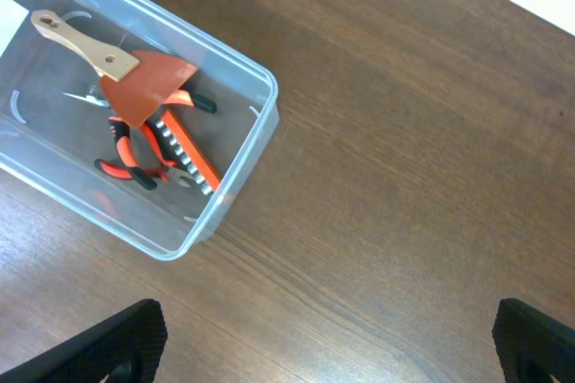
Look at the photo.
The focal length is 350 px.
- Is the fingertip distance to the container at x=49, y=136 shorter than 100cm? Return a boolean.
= true
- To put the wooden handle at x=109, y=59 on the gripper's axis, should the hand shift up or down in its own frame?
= up
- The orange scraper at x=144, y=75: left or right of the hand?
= left
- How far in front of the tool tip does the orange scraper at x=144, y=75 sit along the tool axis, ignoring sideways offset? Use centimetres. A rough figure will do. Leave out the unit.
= 32
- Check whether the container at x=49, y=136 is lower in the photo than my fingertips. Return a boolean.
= false
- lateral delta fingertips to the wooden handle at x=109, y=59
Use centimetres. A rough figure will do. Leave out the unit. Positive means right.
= -24
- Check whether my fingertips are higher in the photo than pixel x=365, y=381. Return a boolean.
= true
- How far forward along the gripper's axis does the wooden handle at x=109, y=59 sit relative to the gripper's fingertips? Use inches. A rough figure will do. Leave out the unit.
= 13
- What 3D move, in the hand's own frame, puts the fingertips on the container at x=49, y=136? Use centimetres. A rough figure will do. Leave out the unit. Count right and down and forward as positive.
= (-32, 4, 31)
